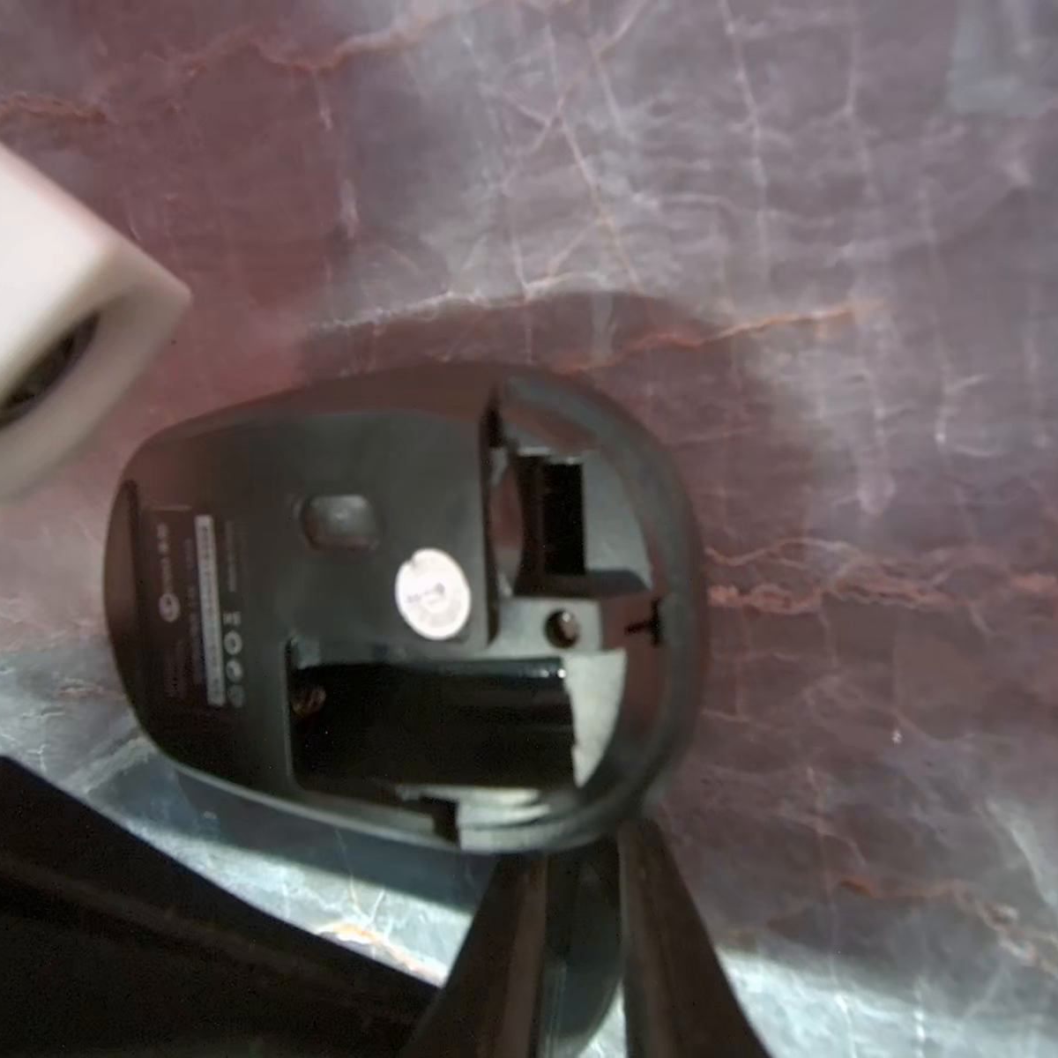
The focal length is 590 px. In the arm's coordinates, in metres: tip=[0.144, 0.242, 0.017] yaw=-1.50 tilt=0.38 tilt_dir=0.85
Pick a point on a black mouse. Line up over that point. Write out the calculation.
Black mouse: at (374, 550)
Spot straight below the gripper: (598, 810)
Offset right in the picture ≈ -0.022 m
Offset up in the picture ≈ 0.050 m
Picture right, in the arm's axes = (cos(yaw), sin(yaw)) = (cos(-1.50), sin(-1.50)) = (0.071, -0.997)
Picture up, in the arm's axes = (-sin(yaw), cos(yaw)) = (0.997, 0.071)
Move = offset right × picture right + offset up × picture up = -0.022 × (0.071, -0.997) + 0.050 × (0.997, 0.071) = (0.048, 0.025) m
Goal = tip + move = (0.144, 0.242) + (0.048, 0.025) = (0.192, 0.267) m
Length of the move = √(0.048² + 0.025²) = 0.054 m
Already lined up (within 0.02 m)? 0.054 ≥ 0.02, so no
